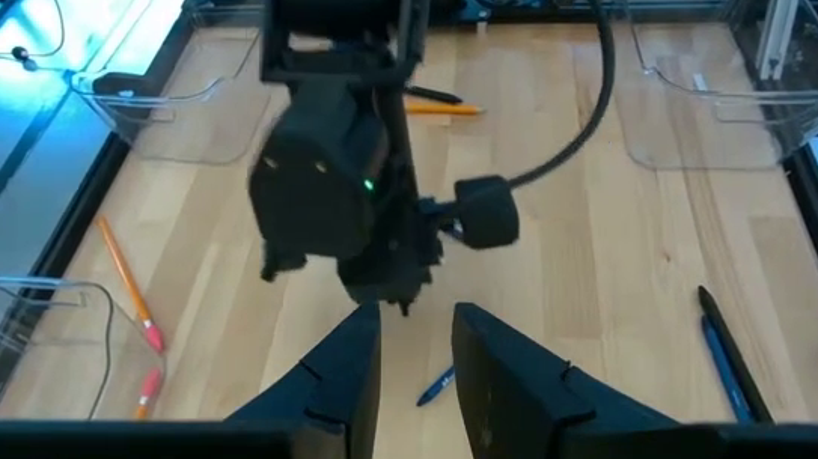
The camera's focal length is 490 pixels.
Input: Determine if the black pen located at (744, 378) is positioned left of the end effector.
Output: No
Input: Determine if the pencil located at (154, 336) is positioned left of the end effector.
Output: Yes
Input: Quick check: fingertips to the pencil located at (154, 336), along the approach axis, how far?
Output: Something like 29.7 cm.
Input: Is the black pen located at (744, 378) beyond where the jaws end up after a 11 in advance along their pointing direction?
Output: No
